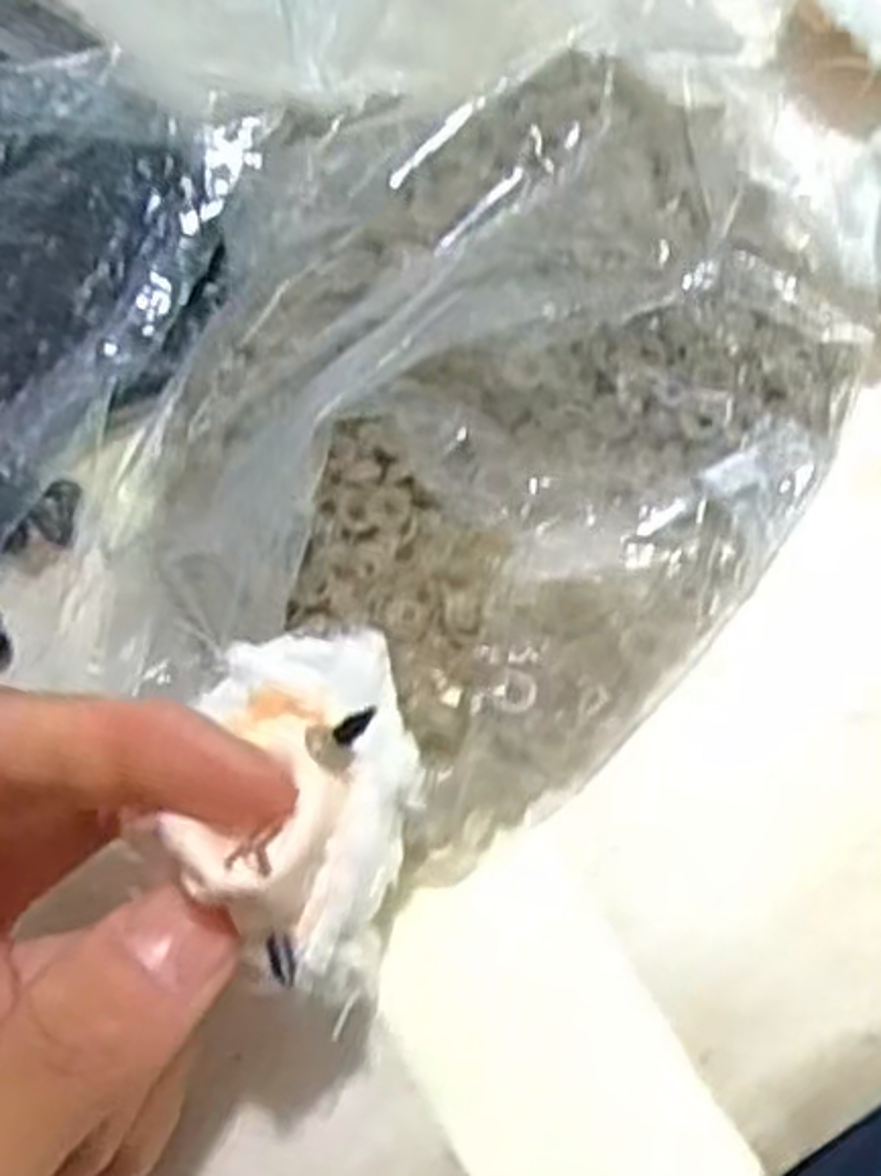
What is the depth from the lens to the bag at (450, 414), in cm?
27.0
